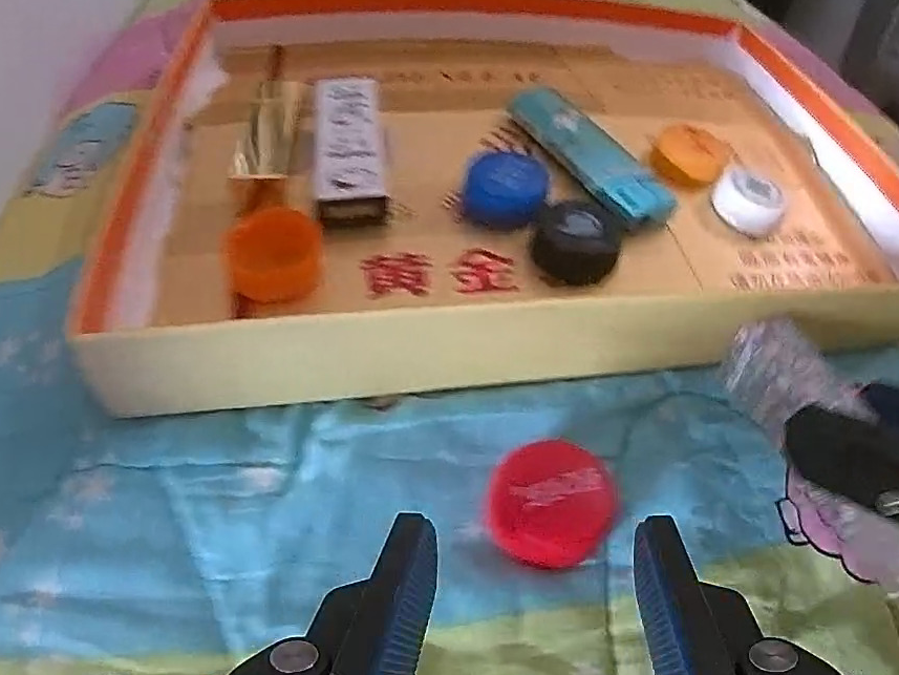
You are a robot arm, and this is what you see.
Jaw opening for the red cap @ 550,502? Roughly is fine. Don't use digits.
Three centimetres.
Give the depth of the red cap @ 550,502 relative to the camera. Roughly is fine. Don't use digits.
Fifteen centimetres.
